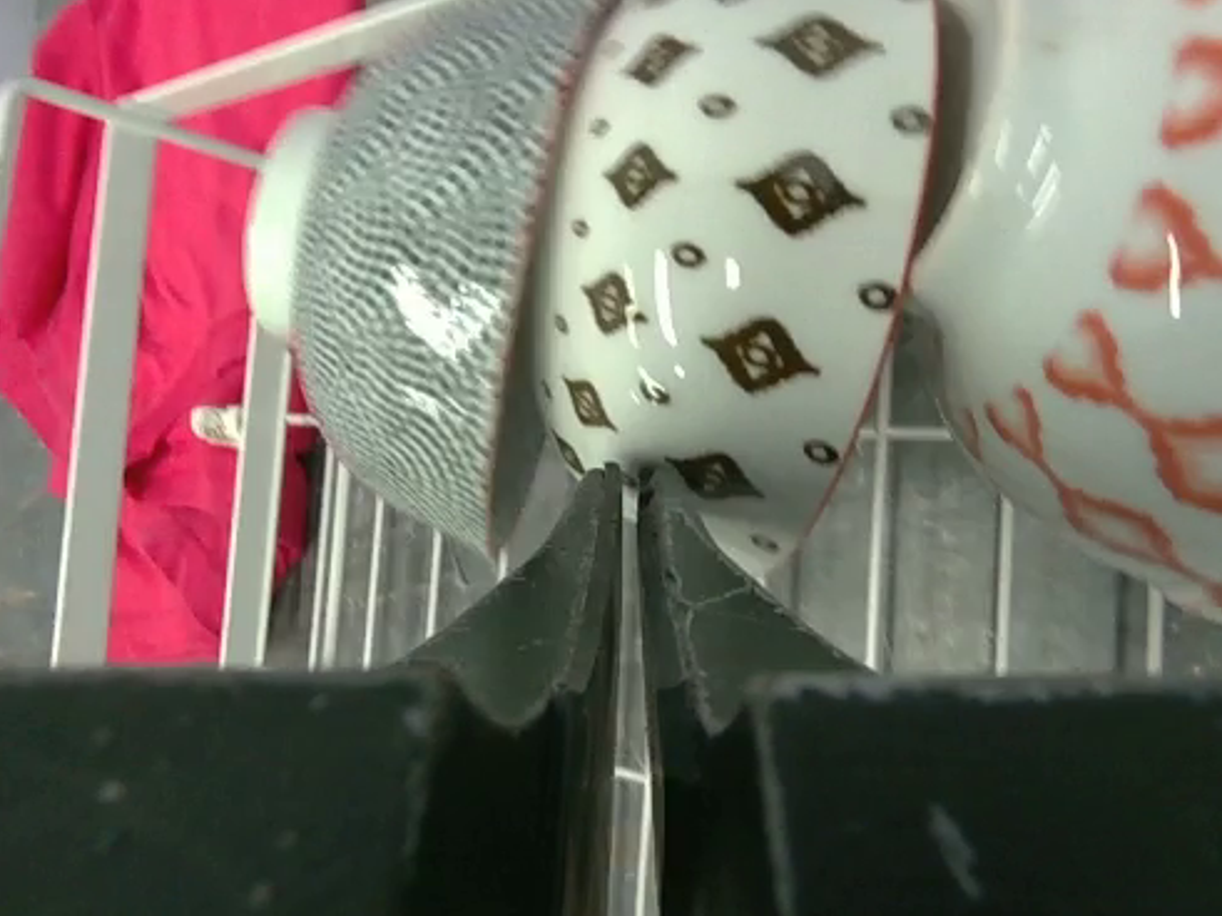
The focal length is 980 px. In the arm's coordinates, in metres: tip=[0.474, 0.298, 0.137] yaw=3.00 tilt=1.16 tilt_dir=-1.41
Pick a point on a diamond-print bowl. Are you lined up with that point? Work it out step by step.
Diamond-print bowl: at (745, 240)
Going straight down, the gripper lands at: (903, 525)
Error right in the image: about 0.028 m, ignoring height (the point only appears left of the landing spot because of the viewpoint)
Error up in the image: about 0.032 m
Image right, in the arm's axes = (cos(yaw), sin(yaw)) = (cos(3.00), sin(3.00)) = (-0.990, 0.141)
Image up, in the arm's axes = (-sin(yaw), cos(yaw)) = (-0.141, -0.990)
Move = error right * image right + error up * image up = 0.028 * (-0.990, 0.141) + 0.032 * (-0.141, -0.990) = (-0.032, -0.028) m
Goal = tip + move = (0.474, 0.298) + (-0.032, -0.028) = (0.442, 0.270) m
Distance to move = sqrt((-0.032)^2 + (-0.028)^2) = 0.043 m
Lined up (within 0.02 m)? 0.043 >= 0.02, so no
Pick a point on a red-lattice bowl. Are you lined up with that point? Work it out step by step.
Red-lattice bowl: at (1193, 240)
Going straight down, the gripper lands at: (903, 525)
Error right in the image: about 0.078 m
Error up in the image: about 0.023 m
Image right, in the arm's axes = (cos(yaw), sin(yaw)) = (cos(3.00), sin(3.00)) = (-0.990, 0.141)
Image up, in the arm's axes = (-sin(yaw), cos(yaw)) = (-0.141, -0.990)
Move = error right * image right + error up * image up = 0.078 * (-0.990, 0.141) + 0.023 * (-0.141, -0.990) = (-0.080, -0.012) m
Goal = tip + move = (0.474, 0.298) + (-0.080, -0.012) = (0.394, 0.286) m
Distance to move = sqrt((-0.080)^2 + (-0.012)^2) = 0.081 m
Lined up (within 0.02 m)? 0.081 >= 0.02, so no
